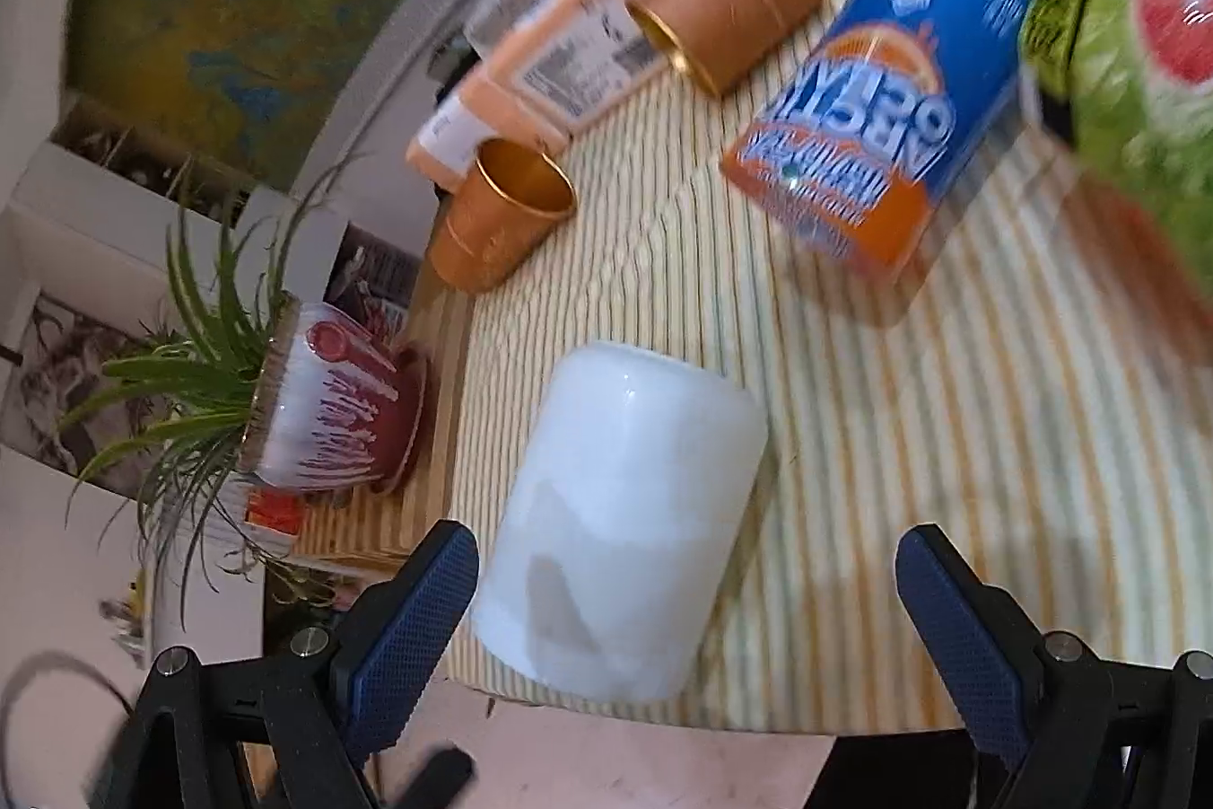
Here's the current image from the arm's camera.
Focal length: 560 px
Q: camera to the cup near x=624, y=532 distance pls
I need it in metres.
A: The cup near x=624, y=532 sits about 0.145 m away.
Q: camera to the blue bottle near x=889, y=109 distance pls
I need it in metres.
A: The blue bottle near x=889, y=109 sits about 0.131 m away.
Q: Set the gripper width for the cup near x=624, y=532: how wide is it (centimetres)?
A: Close to 7.0 cm.
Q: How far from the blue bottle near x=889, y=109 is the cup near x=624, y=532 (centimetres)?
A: About 13.5 cm apart.
